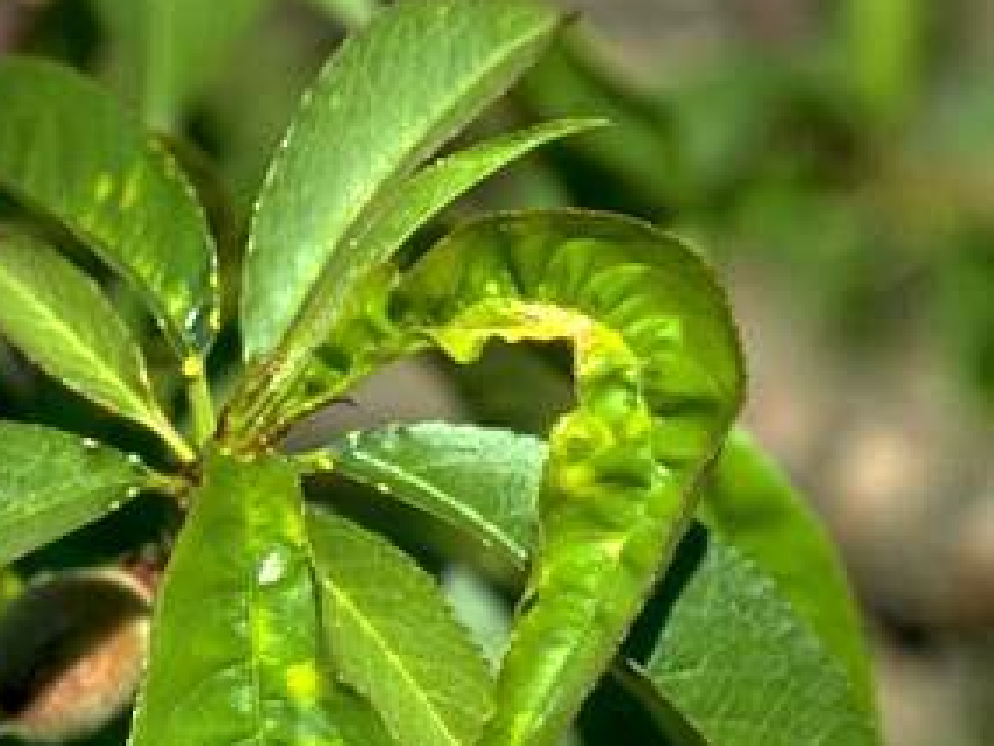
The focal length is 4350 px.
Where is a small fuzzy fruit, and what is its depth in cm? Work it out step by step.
Position in the image: (68, 656)
Endpoints: (8, 733), (131, 572)
Size in pixels = sqrt((131 - 8)^2 + (733 - 572)^2) = 203 px
Physical size ≈ 2.4 cm
Distance = focal length * physical size / size in pixels = 4350 * 2.4 / 203 = 51.4 cm
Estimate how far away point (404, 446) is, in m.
0.49
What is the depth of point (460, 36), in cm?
51.3
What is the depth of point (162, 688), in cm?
45.5
